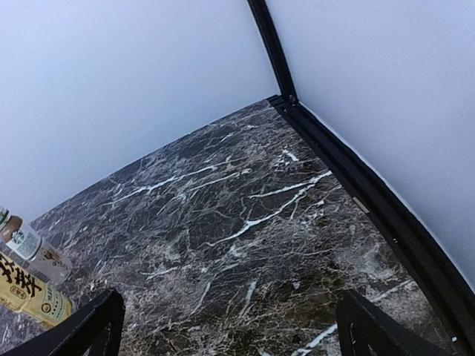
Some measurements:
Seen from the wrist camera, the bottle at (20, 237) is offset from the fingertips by 0.331 m to the left.
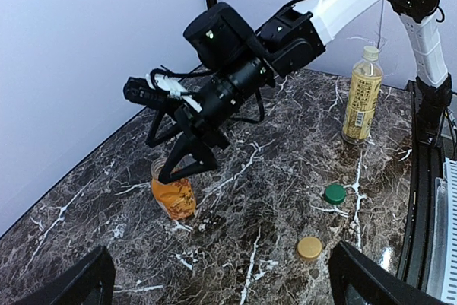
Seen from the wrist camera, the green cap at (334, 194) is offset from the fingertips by 0.205 m to the right.
